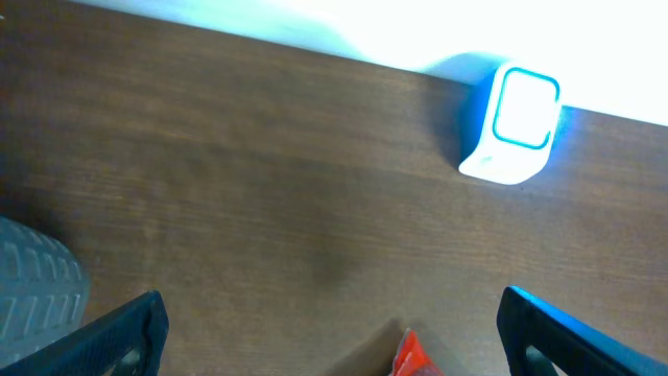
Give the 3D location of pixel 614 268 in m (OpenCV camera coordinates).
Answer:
(0.366, 0.105, 0.441)

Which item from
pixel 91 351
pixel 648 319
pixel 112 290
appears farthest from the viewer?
pixel 648 319

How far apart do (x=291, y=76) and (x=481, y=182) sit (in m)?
0.278

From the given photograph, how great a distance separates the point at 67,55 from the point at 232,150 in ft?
0.708

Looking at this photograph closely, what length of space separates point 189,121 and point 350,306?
0.275 meters

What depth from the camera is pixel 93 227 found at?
1.115 feet

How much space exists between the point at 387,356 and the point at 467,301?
11.3 cm

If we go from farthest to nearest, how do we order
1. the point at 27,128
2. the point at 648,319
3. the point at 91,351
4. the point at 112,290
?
1. the point at 648,319
2. the point at 27,128
3. the point at 112,290
4. the point at 91,351

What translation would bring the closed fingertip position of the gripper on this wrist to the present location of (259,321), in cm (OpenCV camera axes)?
(-7.7, 10.1, 25.0)

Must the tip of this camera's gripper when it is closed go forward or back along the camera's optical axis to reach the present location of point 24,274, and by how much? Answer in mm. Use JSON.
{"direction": "forward", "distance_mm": 127}

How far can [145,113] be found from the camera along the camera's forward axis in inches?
14.98

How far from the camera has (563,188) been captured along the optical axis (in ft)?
1.506

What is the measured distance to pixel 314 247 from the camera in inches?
14.80

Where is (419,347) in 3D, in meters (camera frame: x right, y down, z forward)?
(0.089, 0.168, 0.359)

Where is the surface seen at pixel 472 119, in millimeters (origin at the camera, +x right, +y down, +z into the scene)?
(179, -91, 444)

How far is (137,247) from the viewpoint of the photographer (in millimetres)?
342

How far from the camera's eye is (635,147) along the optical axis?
19.82 inches

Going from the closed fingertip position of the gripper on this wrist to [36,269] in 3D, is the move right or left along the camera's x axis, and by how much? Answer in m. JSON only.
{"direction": "left", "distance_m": 0.212}

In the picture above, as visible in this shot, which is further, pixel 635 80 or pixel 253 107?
pixel 635 80

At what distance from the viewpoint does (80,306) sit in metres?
0.309

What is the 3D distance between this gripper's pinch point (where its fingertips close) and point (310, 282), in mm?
279

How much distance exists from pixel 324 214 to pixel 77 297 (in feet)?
0.805

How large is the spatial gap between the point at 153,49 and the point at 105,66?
5.6 centimetres

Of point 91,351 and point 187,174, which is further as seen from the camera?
point 187,174

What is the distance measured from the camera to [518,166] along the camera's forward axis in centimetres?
39.9

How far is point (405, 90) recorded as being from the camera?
1.484 feet

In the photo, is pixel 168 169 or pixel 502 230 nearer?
pixel 168 169
